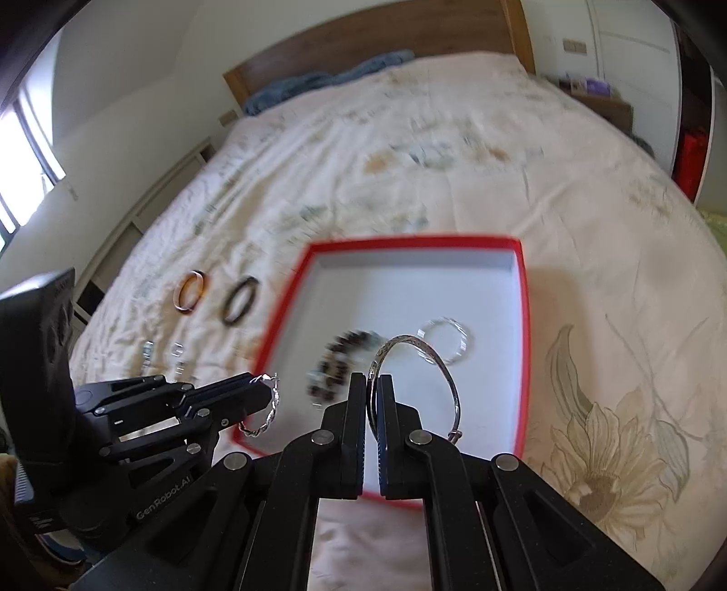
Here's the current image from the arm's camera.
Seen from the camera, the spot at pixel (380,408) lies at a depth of 9.8 cm.
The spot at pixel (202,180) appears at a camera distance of 94.9 cm.
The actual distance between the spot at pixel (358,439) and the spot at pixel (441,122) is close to 62.7 cm.
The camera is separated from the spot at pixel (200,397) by 13.4 cm.
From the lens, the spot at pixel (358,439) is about 8.3 cm away.
